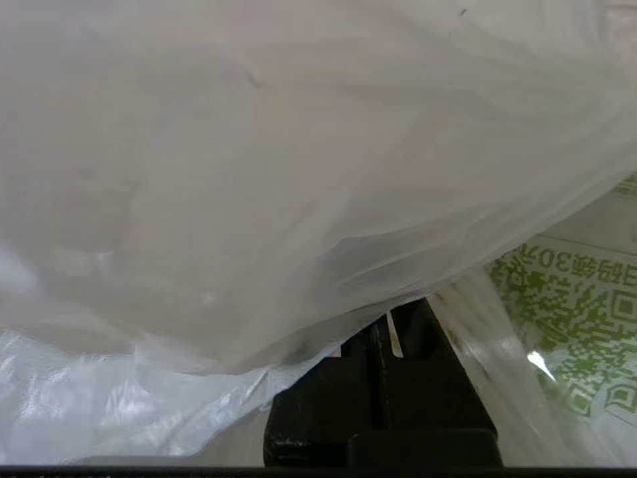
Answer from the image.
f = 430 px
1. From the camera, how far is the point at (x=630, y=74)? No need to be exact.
About 159 mm
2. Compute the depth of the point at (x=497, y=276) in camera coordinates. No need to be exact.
About 203 mm
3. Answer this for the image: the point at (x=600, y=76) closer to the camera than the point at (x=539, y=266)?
Yep
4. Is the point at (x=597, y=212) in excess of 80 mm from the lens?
Yep
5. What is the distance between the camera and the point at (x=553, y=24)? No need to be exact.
About 160 mm
